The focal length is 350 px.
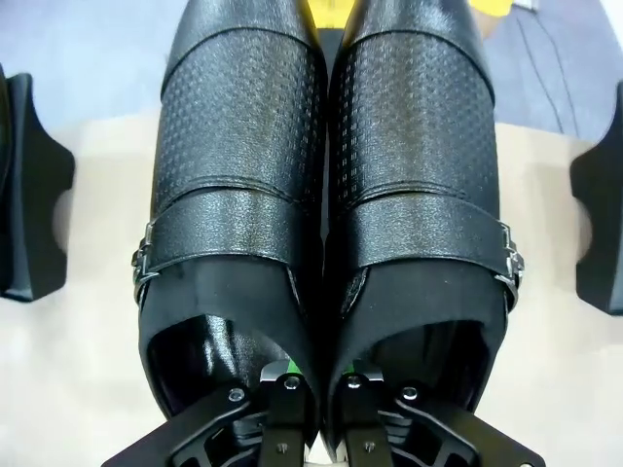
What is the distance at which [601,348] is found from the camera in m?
0.32

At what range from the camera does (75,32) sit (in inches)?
52.99

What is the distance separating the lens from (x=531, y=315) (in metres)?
0.33

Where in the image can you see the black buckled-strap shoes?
(327, 195)

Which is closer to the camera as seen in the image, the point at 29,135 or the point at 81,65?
the point at 29,135

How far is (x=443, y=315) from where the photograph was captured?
0.291 feet

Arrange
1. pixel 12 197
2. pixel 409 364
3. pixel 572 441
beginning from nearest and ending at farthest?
pixel 409 364 < pixel 12 197 < pixel 572 441

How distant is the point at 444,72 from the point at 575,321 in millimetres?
367

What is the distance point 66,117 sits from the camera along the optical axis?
4.284 ft

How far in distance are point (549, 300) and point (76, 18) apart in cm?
227.7

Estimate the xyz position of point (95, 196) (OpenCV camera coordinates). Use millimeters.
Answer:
(-256, -52, 362)

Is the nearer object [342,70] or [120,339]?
[342,70]

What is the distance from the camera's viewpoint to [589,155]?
0.981 feet

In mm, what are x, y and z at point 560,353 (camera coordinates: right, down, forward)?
(285, 131, 321)

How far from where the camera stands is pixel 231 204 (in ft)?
0.33

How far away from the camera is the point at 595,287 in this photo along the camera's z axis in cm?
29.4

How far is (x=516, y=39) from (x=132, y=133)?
1.48 metres

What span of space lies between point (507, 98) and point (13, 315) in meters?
1.52
